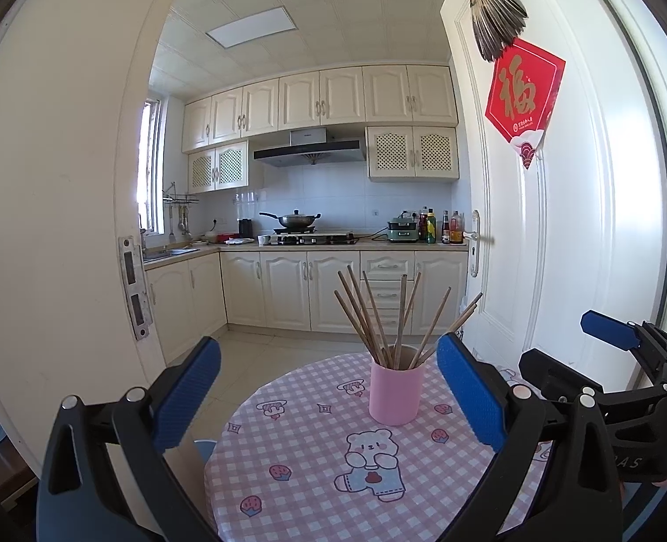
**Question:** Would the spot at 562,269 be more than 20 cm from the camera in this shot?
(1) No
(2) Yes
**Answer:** 2

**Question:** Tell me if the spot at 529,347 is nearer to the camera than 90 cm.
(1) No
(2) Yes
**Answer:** 2

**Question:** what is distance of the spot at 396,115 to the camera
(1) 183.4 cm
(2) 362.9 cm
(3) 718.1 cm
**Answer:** 1

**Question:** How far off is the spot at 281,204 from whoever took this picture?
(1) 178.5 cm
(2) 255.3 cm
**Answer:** 2

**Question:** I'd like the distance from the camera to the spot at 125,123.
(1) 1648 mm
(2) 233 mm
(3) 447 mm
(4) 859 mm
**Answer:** 2

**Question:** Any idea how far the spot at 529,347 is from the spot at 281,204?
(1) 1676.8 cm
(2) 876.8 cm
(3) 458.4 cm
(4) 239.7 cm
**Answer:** 4

